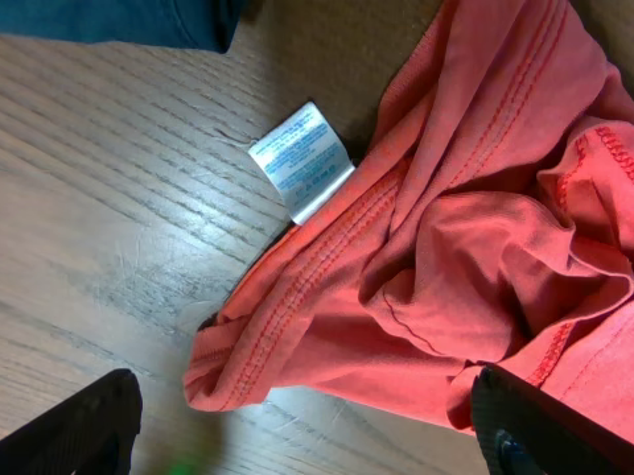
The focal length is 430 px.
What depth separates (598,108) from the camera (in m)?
0.141

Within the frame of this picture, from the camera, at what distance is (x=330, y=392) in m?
0.201

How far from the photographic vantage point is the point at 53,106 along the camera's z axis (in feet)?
0.533

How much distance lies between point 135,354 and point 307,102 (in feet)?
0.481

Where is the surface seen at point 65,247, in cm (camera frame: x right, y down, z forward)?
(-11.1, 0.4, 18.6)

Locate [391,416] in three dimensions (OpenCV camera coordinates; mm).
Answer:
(40, 95, 228)

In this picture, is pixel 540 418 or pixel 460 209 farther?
pixel 460 209

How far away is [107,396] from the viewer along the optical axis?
79 millimetres

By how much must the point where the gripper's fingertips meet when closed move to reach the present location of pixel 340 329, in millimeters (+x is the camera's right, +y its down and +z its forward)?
(13, 5, 86)

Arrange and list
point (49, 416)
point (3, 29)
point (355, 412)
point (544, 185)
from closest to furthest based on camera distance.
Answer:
1. point (49, 416)
2. point (3, 29)
3. point (544, 185)
4. point (355, 412)

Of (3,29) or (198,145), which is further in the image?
(198,145)

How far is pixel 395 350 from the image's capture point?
0.180m

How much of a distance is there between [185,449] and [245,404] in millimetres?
101

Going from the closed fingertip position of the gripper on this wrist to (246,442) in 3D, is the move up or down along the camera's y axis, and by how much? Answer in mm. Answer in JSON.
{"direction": "down", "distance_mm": 79}

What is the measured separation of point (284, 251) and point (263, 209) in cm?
2.3

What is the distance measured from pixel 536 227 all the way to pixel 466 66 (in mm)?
57

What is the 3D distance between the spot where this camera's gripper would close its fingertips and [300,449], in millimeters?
164

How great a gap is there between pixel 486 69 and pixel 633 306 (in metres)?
0.099

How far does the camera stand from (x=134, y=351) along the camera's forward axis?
0.209 meters

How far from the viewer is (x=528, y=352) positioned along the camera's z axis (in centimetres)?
16.3

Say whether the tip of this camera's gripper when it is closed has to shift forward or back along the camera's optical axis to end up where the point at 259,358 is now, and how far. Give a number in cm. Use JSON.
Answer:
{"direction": "forward", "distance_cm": 6.4}

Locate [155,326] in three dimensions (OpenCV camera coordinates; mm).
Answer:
(-78, 43, 203)

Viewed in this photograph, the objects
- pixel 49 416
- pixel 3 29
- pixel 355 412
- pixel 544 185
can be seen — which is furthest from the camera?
pixel 355 412

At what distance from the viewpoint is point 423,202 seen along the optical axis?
0.515ft

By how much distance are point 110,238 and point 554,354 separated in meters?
0.187

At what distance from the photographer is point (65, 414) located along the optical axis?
69 millimetres

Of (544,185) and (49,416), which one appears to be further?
(544,185)
